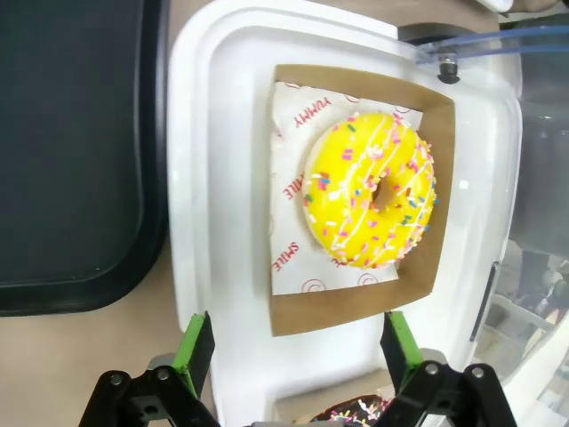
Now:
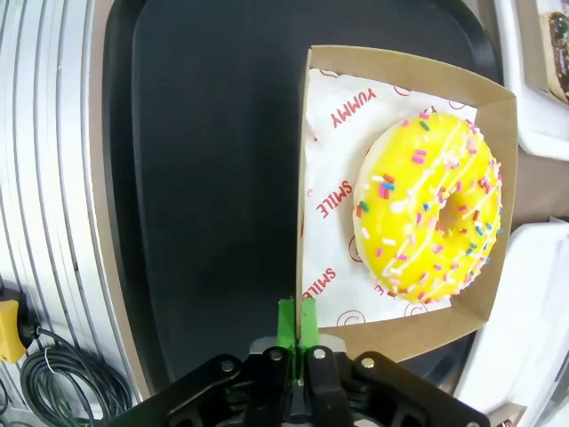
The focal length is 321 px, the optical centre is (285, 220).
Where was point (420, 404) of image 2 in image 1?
on the gripper
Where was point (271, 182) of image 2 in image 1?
out of view
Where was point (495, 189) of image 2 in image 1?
moved
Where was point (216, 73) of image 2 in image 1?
out of view
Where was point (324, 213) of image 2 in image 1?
moved
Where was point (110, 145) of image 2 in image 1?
out of view
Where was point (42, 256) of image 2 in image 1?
out of view
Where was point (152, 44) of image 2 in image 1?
out of view
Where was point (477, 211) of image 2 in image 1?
moved
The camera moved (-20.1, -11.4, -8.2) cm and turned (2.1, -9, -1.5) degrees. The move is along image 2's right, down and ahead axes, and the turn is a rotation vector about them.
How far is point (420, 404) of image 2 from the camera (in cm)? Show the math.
Same point in image 1: it moves with the camera, so can't triangulate
Estimated depth ~ 7.8 cm
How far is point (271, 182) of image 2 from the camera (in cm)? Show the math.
Same point in image 1: out of view, so can't triangulate
Estimated depth ~ 18.8 cm
